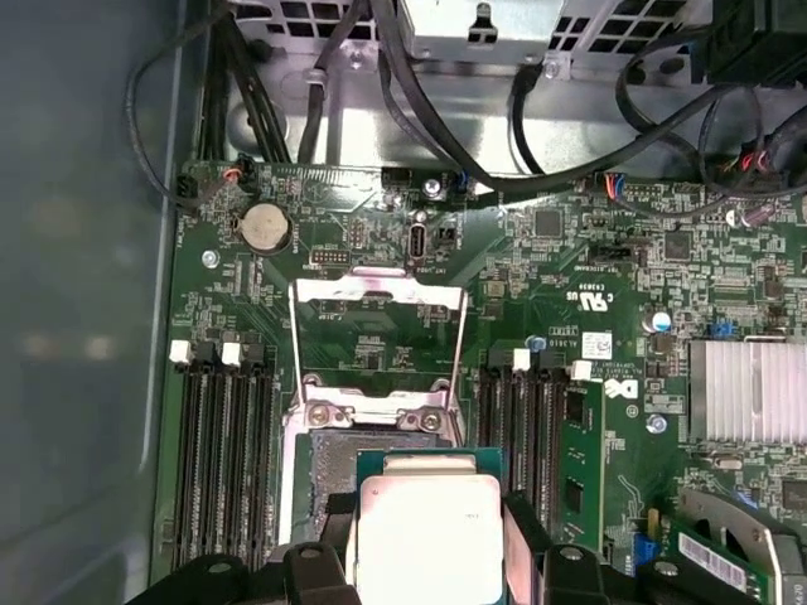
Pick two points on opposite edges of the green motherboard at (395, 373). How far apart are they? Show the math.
Physical size ≈ 22.5 cm
Endpoints: (167, 373), (691, 373)
Apparent size = 691 - 167 = 524 px
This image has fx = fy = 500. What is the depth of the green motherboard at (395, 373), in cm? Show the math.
Distance = focal length × physical size / apparent size = 500 × 22.5 / 524 = 21.5 cm
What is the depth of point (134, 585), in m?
0.201
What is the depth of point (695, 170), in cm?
22.8
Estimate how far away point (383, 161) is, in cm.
23.6
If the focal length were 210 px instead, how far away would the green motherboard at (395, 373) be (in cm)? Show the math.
Distance = focal length × physical size / apparent size = 210 × 22.5 / 524 = 9.0 cm
